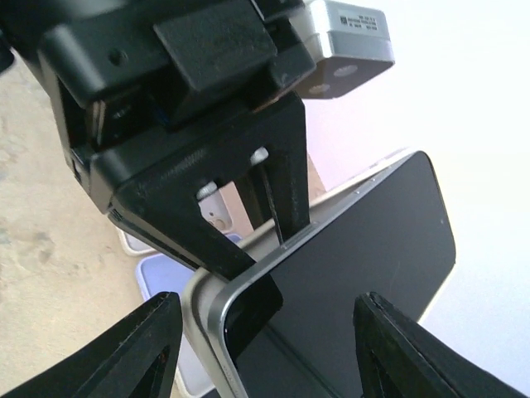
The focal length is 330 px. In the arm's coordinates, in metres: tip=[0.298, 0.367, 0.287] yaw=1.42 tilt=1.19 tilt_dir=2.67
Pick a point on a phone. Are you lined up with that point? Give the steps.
Phone: at (385, 242)
Spot straight below the gripper: (267, 310)
Offset right in the picture ≈ 0.053 m
Offset up in the picture ≈ 0.035 m
Picture right, in the arm's axes = (cos(yaw), sin(yaw)) = (cos(1.42), sin(1.42)) = (0.150, 0.989)
Picture up, in the arm's axes = (-sin(yaw), cos(yaw)) = (-0.989, 0.150)
Move = offset right * picture right + offset up * picture up = 0.053 * (0.150, 0.989) + 0.035 * (-0.989, 0.150) = (-0.027, 0.058) m
Target = tip + move = (0.298, 0.367) + (-0.027, 0.058) = (0.271, 0.425) m
Length of the move = sqrt((-0.027)^2 + 0.058^2) = 0.064 m
Lined up (within 0.02 m)? 0.064 >= 0.02, so no
